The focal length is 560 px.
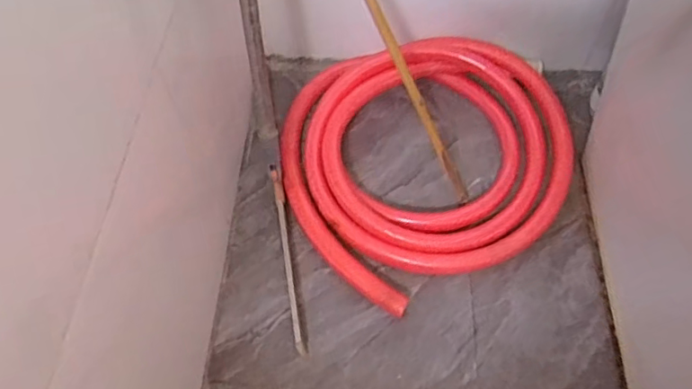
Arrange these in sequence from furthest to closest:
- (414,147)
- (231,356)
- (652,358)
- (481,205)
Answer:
(414,147), (481,205), (231,356), (652,358)

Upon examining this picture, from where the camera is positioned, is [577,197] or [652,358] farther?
[577,197]

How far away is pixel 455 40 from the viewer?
2.754ft

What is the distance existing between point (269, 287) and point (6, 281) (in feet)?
1.165

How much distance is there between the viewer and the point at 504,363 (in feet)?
2.096

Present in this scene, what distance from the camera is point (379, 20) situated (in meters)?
0.645

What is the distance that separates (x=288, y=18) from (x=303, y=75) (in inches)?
3.91

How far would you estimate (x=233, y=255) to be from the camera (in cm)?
72.2

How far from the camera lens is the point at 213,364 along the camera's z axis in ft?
2.112

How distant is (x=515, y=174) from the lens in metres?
0.757

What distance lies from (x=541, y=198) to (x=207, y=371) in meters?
0.477

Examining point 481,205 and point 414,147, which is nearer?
point 481,205

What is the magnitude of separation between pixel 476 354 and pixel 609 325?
16.5 centimetres

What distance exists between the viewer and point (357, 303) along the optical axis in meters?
0.684

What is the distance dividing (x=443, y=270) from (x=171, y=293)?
1.062 feet

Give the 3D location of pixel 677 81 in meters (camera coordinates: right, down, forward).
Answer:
(0.321, -0.110, 0.536)

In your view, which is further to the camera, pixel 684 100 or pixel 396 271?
pixel 396 271

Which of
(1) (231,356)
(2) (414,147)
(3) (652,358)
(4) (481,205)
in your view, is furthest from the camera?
(2) (414,147)

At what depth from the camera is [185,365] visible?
63.3 cm

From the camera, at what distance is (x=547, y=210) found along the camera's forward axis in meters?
0.733

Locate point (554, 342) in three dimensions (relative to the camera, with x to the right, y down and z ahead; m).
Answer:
(0.245, 0.175, 0.647)

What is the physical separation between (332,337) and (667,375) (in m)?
0.350

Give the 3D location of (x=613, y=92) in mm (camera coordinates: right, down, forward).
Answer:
(325, -124, 676)
